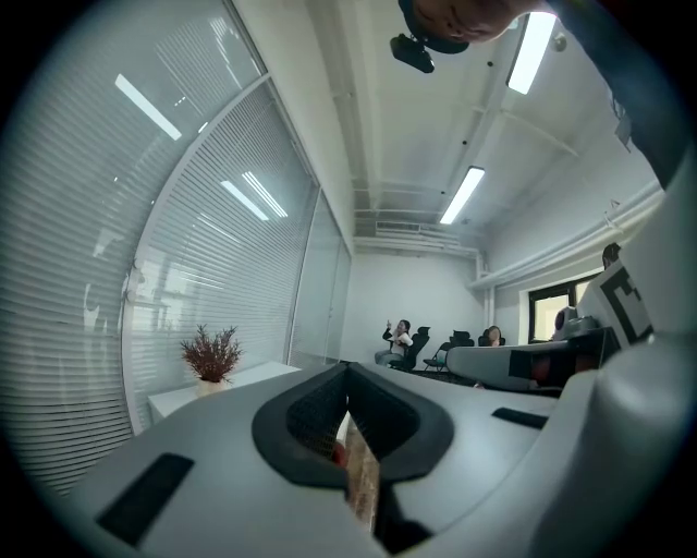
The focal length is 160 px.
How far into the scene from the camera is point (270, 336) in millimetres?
1037

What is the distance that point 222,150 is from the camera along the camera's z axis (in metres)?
0.512

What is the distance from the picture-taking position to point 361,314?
3.407 metres

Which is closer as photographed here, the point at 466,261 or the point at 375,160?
the point at 375,160

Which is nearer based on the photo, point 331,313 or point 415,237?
point 331,313

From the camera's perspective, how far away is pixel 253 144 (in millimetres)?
669

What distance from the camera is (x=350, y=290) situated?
11.643 feet

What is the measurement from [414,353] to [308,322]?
2.085 meters

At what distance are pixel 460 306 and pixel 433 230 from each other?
1796 mm

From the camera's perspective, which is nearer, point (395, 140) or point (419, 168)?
point (395, 140)

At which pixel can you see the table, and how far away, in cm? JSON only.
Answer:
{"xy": [239, 381], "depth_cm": 62.9}

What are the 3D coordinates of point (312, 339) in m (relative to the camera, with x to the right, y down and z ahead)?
(-0.403, 0.655, 1.736)

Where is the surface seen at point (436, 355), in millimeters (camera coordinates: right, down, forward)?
(1830, 1579, 3023)

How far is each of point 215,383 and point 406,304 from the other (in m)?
3.409

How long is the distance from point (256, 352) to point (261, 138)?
1289 millimetres

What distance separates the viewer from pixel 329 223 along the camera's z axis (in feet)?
6.629

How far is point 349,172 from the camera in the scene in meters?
2.598

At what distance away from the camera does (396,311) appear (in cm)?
336.3
